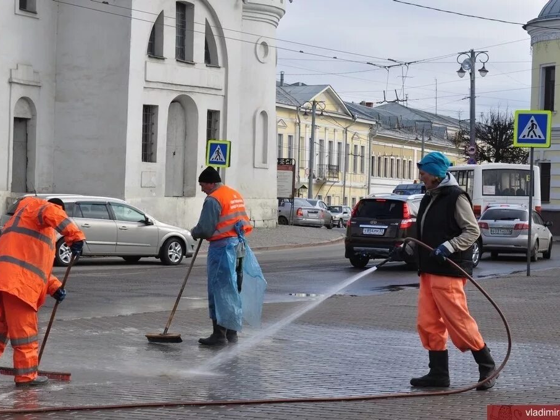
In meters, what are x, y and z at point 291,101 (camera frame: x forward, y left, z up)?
(71.31, -0.82, 7.61)

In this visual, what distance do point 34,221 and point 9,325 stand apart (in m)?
0.80

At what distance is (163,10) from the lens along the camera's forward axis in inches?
1358

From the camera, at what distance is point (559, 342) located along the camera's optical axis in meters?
10.8

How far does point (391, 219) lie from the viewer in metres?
22.4

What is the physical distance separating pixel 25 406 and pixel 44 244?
1343 mm

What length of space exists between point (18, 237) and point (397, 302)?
8678 millimetres

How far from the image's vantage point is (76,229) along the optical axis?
7.66 m

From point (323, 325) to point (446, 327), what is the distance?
4.40 metres

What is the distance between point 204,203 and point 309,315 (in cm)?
330

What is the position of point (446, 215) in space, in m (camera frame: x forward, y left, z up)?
(8.11, -1.33, -0.05)

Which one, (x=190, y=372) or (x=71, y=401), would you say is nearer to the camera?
(x=71, y=401)

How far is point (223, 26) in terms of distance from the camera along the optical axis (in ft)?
123

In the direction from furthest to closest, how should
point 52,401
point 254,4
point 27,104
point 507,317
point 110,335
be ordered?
point 254,4 → point 27,104 → point 507,317 → point 110,335 → point 52,401

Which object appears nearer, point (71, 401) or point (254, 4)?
point (71, 401)

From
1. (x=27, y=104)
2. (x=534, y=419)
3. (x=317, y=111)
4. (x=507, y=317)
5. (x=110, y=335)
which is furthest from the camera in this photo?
(x=317, y=111)

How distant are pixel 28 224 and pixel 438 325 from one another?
3.26 meters

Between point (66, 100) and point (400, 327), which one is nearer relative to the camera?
point (400, 327)

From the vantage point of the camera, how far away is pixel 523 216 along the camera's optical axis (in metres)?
27.1

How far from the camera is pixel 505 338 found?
11134mm

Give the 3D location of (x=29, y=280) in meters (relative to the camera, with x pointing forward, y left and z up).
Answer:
(7.61, 1.87, -0.53)

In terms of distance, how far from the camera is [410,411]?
6.96m

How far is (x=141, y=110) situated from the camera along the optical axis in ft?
110
